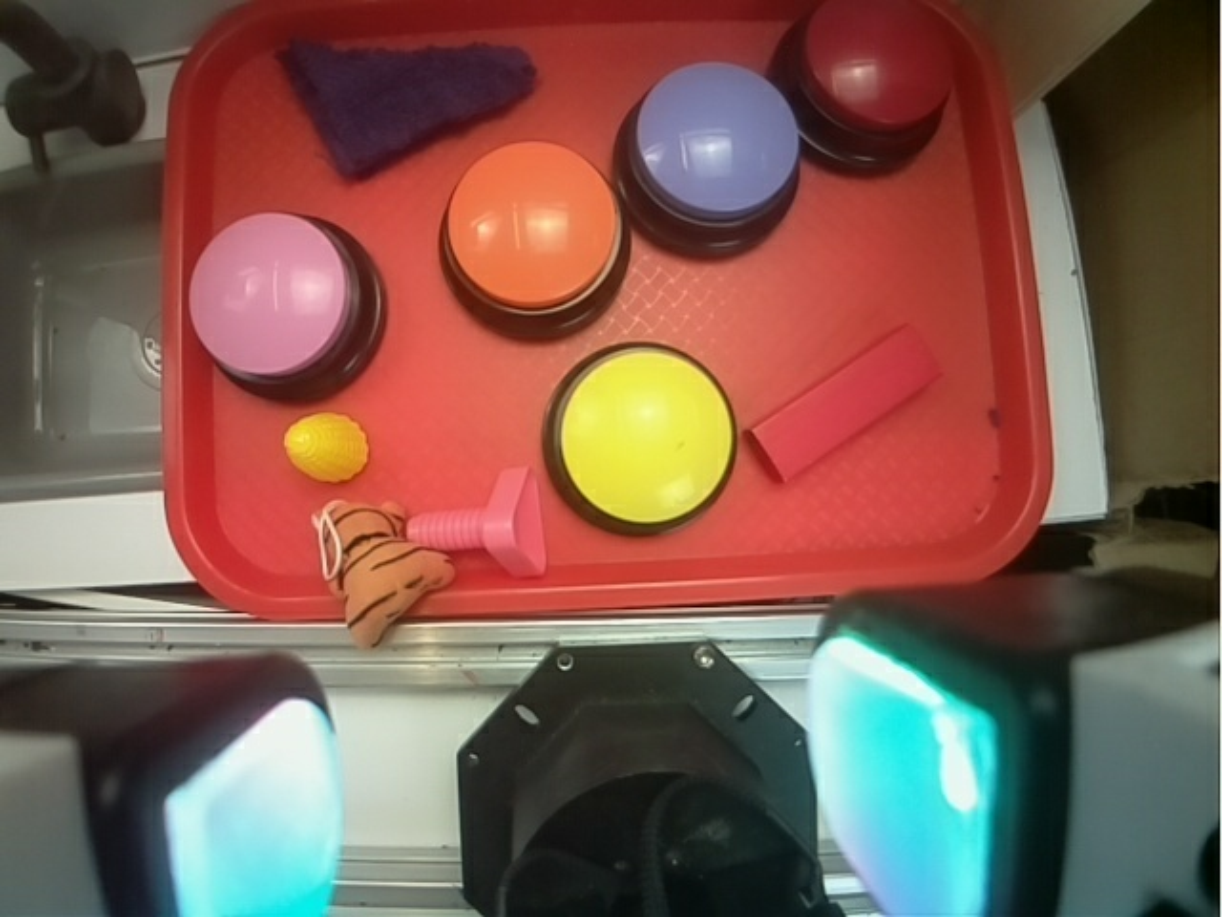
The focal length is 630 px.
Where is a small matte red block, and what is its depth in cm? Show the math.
Position in the image: (898, 367)
Edge pixels: (828, 378), (863, 429)
Apparent span = √((863 − 828)² + (429 − 378)²) = 62 px
Physical span ≈ 3.0 cm
Depth = focal length × physical span / apparent span = 630 × 3.0 / 62 = 30.5 cm
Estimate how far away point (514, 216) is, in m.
0.279
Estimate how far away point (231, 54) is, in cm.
31.4
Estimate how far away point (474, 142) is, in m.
0.318
